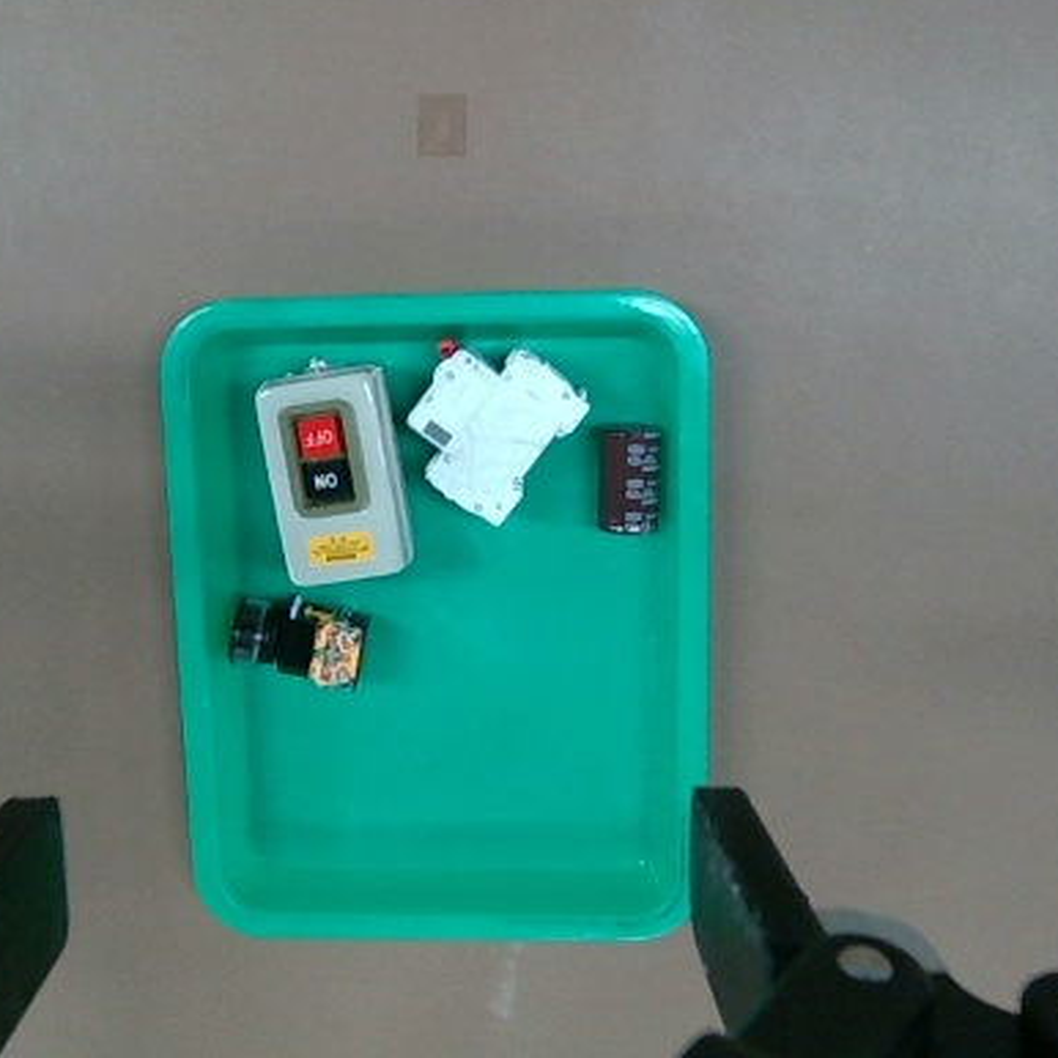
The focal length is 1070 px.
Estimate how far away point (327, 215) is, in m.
0.52
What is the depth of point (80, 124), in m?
0.52
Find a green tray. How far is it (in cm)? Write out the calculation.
Location: (491, 790)
Endpoints: (435, 294), (435, 936)
Apparent size = 936 − 294 = 642 px
Physical size ≈ 33.4 cm
Distance = focal length × physical size ÷ apparent size = 1070 × 33.4 ÷ 642 = 55.7 cm
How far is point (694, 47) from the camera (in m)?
0.49
